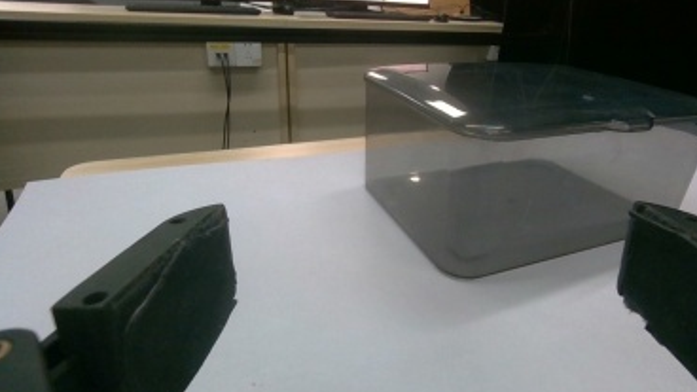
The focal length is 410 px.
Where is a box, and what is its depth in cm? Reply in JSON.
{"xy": [519, 150], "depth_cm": 22.7}
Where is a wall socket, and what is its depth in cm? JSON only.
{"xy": [243, 52], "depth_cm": 133.5}
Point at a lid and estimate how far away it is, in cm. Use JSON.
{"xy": [497, 101], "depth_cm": 25.3}
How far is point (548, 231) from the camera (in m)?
0.268
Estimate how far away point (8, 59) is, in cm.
110.4
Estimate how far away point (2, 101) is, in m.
1.135
